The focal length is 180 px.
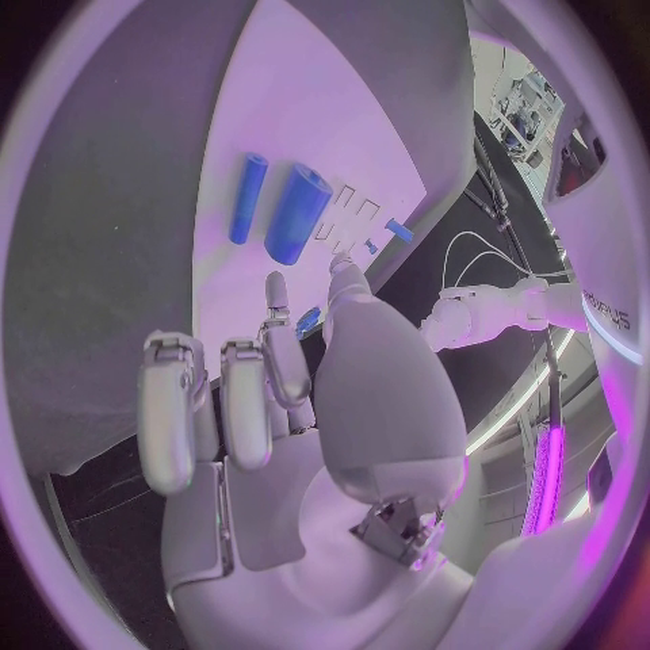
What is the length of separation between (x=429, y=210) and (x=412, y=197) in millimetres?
194

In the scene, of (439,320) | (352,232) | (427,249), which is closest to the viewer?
(352,232)

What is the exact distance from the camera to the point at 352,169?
0.481 ft

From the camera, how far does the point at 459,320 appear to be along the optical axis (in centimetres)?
31.6

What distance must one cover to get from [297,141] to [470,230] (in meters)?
0.770

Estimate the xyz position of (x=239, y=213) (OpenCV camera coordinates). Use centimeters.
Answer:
(-5.0, -5.6, 10.0)

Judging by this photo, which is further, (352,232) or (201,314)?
(352,232)

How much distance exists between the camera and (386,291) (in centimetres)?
79.2

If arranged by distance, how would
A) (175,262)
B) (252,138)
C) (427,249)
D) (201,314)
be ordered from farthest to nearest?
1. (427,249)
2. (201,314)
3. (175,262)
4. (252,138)

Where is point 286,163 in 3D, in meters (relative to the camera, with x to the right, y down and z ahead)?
(-0.022, -0.088, 0.106)

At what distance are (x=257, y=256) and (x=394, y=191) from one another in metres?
0.201

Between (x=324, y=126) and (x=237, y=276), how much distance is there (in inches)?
4.94

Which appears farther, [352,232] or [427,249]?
[427,249]

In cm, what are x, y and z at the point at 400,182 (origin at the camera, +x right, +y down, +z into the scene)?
(11.3, -15.8, 21.0)

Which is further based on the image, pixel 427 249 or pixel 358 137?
pixel 427 249

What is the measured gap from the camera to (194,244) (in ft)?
0.349

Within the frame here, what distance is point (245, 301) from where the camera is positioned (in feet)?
0.650

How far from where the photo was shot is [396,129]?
13.1cm

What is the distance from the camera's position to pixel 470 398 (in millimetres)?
865

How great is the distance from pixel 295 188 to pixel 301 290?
17.3 centimetres

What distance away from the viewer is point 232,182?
0.306 ft

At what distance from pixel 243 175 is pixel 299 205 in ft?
0.134

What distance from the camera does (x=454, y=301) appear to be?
1.087ft
